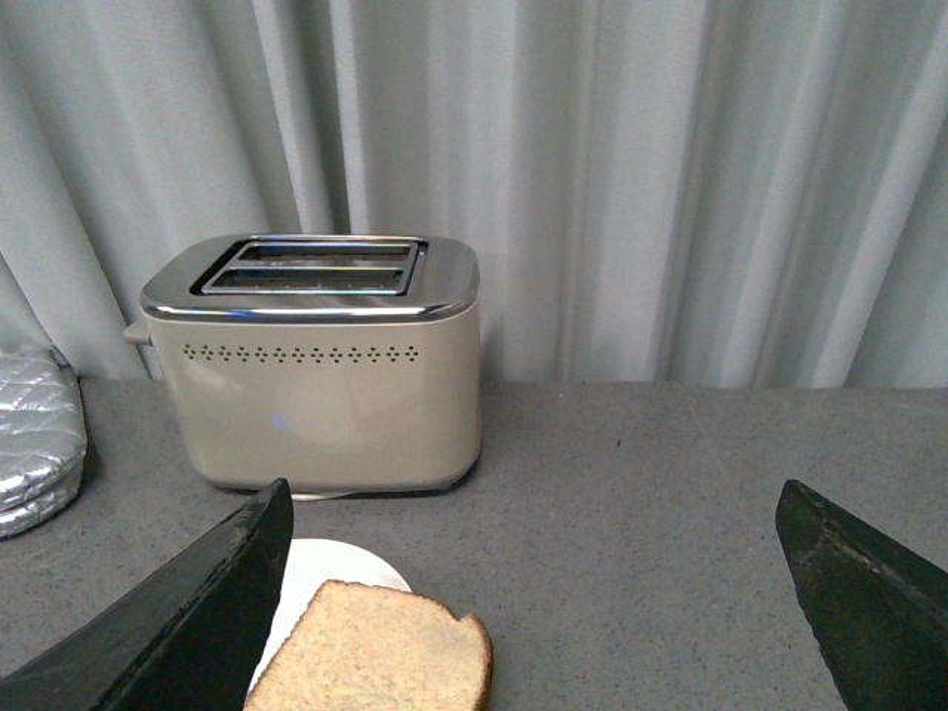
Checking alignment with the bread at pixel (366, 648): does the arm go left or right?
left
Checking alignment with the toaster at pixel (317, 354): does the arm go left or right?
left
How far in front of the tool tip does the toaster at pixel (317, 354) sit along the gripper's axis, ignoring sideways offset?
around 290 millimeters
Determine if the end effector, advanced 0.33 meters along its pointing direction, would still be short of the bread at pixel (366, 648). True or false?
false
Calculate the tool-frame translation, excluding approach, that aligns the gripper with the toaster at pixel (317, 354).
120 millimeters left and 135 millimeters down
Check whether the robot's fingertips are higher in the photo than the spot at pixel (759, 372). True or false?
false
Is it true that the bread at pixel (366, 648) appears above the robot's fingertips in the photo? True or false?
false
